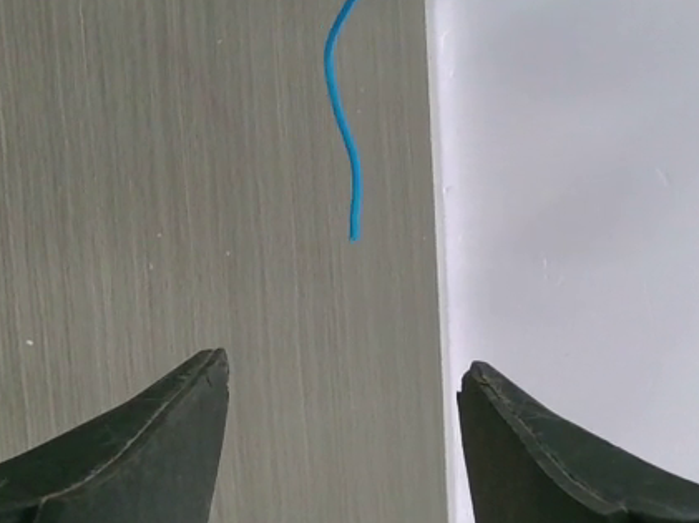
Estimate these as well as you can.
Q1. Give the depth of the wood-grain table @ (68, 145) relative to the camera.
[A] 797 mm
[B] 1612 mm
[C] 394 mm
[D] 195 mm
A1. C

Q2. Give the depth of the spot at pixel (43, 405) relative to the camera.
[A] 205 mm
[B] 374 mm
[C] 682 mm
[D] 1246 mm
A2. B

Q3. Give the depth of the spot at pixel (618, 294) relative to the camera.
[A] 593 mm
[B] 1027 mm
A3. A

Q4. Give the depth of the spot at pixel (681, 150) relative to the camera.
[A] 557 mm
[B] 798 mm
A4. A

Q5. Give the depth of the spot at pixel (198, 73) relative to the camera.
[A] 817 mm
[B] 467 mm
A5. B

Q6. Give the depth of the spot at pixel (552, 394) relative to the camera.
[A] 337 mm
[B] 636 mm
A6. B

